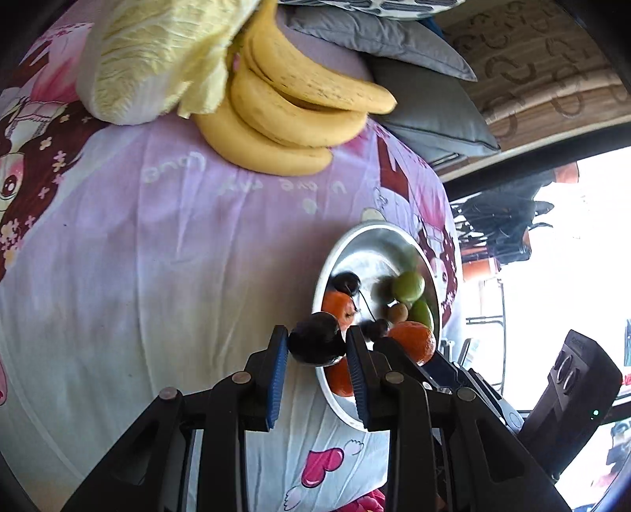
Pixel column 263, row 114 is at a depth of 16.1 cm.
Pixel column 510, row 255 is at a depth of 94.8 cm.
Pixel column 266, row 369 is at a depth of 8.7 cm.
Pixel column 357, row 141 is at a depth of 32.6 cm.
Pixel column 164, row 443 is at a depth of 4.4 cm.
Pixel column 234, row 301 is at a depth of 17.8 cm.
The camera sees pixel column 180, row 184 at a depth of 16.4 cm.
